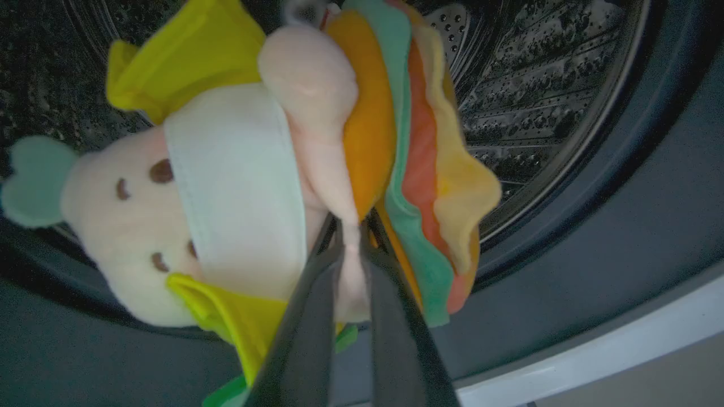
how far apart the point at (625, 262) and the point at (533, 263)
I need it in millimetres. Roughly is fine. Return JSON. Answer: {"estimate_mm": 54}
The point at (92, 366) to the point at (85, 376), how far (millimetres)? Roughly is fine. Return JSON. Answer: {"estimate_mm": 5}
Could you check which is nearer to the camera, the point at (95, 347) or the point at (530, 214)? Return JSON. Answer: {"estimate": "point at (95, 347)"}
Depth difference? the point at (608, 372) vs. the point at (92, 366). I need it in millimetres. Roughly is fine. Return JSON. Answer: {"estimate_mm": 68}
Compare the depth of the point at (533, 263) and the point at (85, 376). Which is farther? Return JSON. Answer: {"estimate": "point at (533, 263)"}
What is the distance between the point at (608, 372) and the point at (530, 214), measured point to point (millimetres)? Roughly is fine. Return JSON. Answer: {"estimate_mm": 141}
